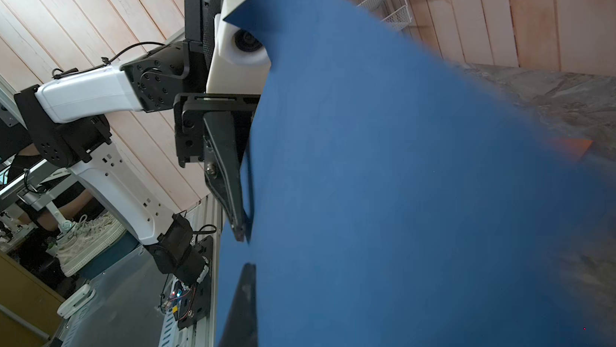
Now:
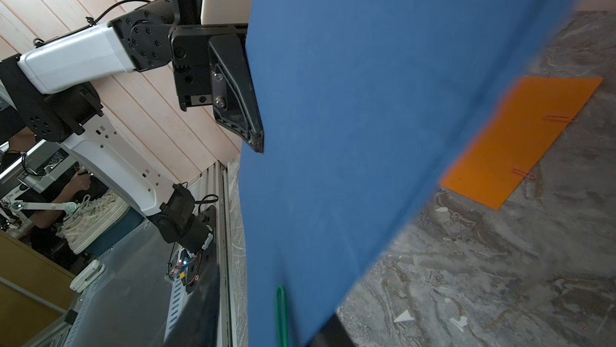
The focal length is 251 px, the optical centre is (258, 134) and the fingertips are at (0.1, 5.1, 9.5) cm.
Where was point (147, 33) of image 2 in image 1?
[156, 80]
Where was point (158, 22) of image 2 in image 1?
[167, 71]
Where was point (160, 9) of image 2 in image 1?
[170, 58]
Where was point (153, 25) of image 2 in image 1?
[162, 74]
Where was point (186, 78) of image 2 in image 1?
[187, 142]
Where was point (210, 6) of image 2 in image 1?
[215, 83]
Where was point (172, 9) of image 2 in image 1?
[182, 60]
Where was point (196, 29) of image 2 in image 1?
[202, 100]
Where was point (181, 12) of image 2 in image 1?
[190, 65]
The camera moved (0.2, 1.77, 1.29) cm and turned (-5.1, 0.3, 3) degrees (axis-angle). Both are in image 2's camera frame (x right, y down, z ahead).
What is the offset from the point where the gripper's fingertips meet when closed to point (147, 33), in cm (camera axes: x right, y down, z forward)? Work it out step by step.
In image 1: (156, 80)
Lens distortion: small, but non-square pixels can throw off triangulation
Estimated depth ≈ 26.1 cm
Right of the camera ≈ -11.6 cm
Down from the camera ≈ -9.8 cm
From the fingertips = (right, down, depth) - fingertips = (-11.6, -9.8, 26.1) - (0.1, 5.1, 9.5) = (-11.7, -14.9, 16.6) cm
Is that point where the fingertips would close? no
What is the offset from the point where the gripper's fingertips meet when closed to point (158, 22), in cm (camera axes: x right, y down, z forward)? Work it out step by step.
In image 1: (167, 71)
Lens distortion: small, but non-square pixels can throw off triangulation
Estimated depth ≈ 25.2 cm
Right of the camera ≈ -10.1 cm
Down from the camera ≈ -10.5 cm
From the fingertips = (right, down, depth) - fingertips = (-10.1, -10.5, 25.2) - (0.1, 5.1, 9.5) = (-10.2, -15.6, 15.7) cm
Is that point where the fingertips would close? no
